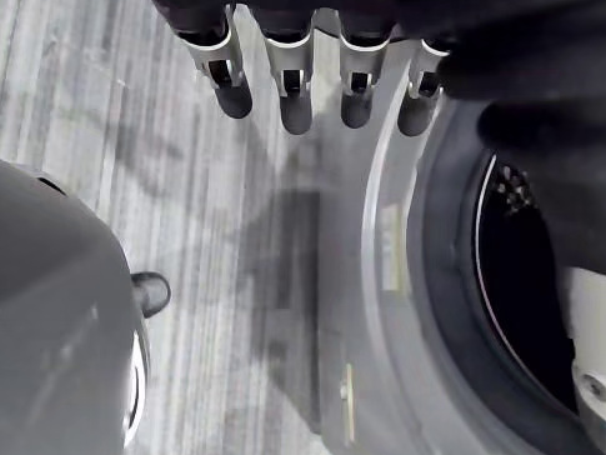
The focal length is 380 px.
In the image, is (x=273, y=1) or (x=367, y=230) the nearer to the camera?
(x=273, y=1)

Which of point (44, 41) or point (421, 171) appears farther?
point (44, 41)

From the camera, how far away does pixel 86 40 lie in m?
0.587

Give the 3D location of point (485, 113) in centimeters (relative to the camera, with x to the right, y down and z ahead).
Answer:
(3.1, -1.9, 6.1)

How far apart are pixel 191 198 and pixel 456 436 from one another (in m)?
0.480

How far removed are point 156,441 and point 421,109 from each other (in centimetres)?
59.7

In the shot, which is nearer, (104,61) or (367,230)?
(367,230)

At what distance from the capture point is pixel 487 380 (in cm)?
27.6

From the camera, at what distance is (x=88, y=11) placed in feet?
1.945

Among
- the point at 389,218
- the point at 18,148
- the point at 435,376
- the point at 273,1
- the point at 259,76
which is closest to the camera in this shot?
the point at 273,1

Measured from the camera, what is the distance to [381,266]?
406 mm

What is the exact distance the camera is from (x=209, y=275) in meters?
0.604

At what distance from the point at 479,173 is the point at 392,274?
0.427ft

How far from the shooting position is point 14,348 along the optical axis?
176 millimetres

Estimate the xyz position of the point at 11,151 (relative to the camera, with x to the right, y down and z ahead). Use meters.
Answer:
(-0.391, -0.103, 0.541)

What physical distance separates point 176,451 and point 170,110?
507 millimetres

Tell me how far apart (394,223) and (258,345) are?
0.337 meters

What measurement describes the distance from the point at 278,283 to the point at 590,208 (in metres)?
0.599

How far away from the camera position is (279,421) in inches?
24.01

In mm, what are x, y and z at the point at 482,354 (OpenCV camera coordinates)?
(141, 99, 290)

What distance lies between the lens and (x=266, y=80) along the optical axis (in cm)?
67.4

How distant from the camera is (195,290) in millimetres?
595

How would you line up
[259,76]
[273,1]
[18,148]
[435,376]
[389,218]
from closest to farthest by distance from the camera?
[273,1] → [435,376] → [389,218] → [18,148] → [259,76]
